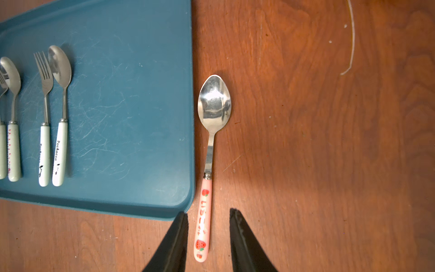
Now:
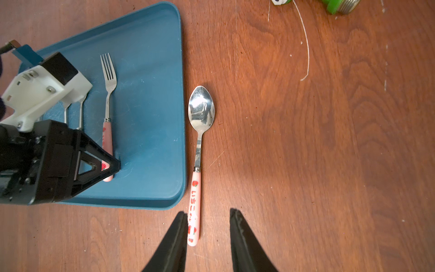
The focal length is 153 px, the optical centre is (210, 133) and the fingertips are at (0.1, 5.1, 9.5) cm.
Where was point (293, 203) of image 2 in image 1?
[321, 220]
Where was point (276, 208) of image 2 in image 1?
[301, 224]
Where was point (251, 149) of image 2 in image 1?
[274, 155]
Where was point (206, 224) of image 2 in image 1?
[217, 237]
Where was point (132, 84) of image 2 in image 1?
[127, 68]
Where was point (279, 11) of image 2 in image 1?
out of view
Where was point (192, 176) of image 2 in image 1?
[202, 183]
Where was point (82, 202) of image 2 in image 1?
[70, 206]
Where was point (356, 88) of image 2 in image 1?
[412, 87]
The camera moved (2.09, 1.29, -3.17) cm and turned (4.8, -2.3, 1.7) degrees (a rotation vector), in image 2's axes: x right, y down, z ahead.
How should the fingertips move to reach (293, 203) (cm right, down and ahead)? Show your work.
Match in image 1: (321, 220)
Lens distortion: small
Without the rotation = (321, 220) rotated by (-4.8, 2.3, -1.7) degrees = (340, 237)
Parallax in x = 340 − 293 = 47 px
Pixels from centre = 340 − 210 = 130 px
Depth = (focal length × move right − pixels from centre × move ahead) / parallax = (153 × 2.09 − 130 × (-3.17)) / 47 = (319.77 − (-412.1)) / 47 = 731.87 / 47 = 15.6 cm
Right of the camera ≈ 8.5 cm
Down from the camera ≈ 6.7 cm
From the fingertips = (right, down, depth) − fingertips = (8.5, 6.7, 15.6) − (0.1, 5.1, 9.5) = (8.4, 1.6, 6.1) cm
Is that point where the fingertips would close? no
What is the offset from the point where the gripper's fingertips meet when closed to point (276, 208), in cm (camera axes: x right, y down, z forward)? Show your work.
Match in image 1: (301, 224)
Lens distortion: small
Without the rotation = (301, 224) rotated by (-4.8, 2.3, -1.7) degrees = (318, 242)
Parallax in x = 318 − 276 = 42 px
Pixels from centre = 318 − 210 = 108 px
Depth = (focal length × move right − pixels from centre × move ahead) / parallax = (153 × 2.09 − 108 × (-3.17)) / 42 = (319.77 − (-342.36)) / 42 = 662.13 / 42 = 15.8 cm
Right of the camera ≈ 6.9 cm
Down from the camera ≈ 7.2 cm
From the fingertips = (right, down, depth) − fingertips = (6.9, 7.2, 15.8) − (0.1, 5.1, 9.5) = (6.8, 2.1, 6.3) cm
Is that point where the fingertips would close? no
